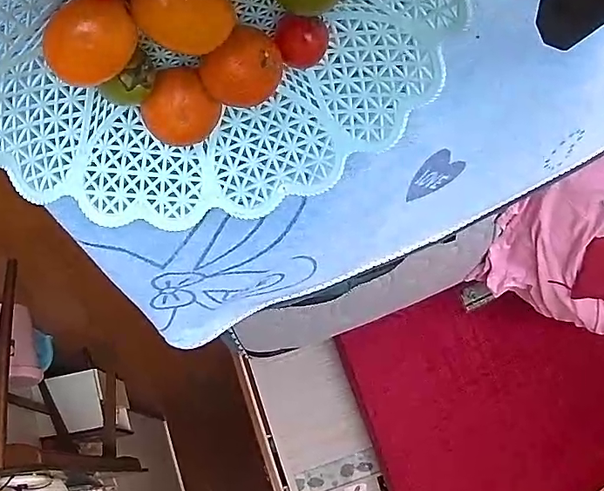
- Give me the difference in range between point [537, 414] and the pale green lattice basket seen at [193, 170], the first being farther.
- Approximately 2.72 m.
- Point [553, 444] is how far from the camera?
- Approximately 2.95 m.
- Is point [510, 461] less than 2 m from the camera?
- No.
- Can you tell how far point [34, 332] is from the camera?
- Approximately 2.12 m.
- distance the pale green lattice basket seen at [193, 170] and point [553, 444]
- Approximately 3.41 m.
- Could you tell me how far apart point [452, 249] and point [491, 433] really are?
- Approximately 1.64 m.
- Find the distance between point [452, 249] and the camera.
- Approximately 1.96 m.
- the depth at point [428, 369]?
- Approximately 3.12 m.
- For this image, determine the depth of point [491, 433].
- Approximately 2.98 m.
